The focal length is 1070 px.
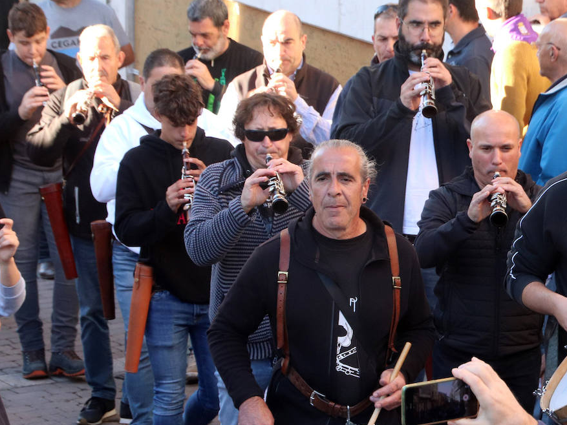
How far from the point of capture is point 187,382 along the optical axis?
731 cm

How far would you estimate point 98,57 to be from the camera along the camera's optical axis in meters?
6.99

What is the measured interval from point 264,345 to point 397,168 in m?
1.56

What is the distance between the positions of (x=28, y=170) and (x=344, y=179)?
399cm

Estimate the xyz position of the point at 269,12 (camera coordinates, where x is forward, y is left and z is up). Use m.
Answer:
(11.29, 0.15, 2.12)

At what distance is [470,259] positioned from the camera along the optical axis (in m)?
4.96

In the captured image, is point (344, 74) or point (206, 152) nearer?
point (206, 152)

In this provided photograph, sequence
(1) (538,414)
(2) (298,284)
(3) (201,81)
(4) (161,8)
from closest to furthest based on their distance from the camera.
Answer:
(2) (298,284), (1) (538,414), (3) (201,81), (4) (161,8)

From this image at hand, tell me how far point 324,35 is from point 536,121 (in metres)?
5.01

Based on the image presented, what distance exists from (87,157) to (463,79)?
2.56m

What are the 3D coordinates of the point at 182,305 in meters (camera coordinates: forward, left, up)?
(5.55, 0.53, -0.48)

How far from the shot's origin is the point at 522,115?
685cm

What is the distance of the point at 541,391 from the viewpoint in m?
4.15

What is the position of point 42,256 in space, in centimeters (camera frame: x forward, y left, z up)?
(1043, 237, -44)

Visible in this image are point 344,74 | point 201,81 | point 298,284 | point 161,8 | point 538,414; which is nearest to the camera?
point 298,284

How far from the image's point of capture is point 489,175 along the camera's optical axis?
5.02m

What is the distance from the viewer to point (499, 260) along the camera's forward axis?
495 centimetres

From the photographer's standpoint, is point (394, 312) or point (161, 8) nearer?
point (394, 312)

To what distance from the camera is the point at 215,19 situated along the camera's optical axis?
7.72m

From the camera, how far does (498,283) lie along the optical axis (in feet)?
16.2

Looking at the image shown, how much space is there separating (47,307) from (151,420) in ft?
12.3

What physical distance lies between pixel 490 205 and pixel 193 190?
1510 millimetres
